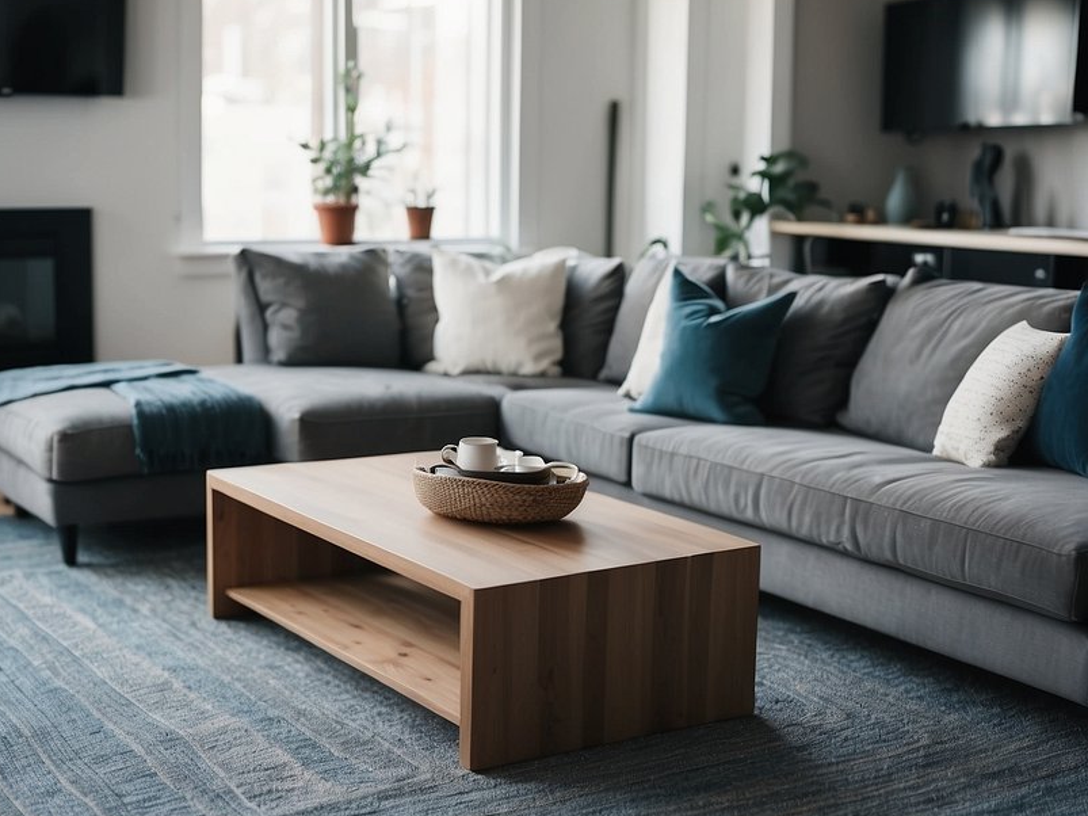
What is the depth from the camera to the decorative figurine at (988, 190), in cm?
657.0
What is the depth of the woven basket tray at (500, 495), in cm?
323.0
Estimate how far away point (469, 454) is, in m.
3.293
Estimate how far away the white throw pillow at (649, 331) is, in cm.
462.1
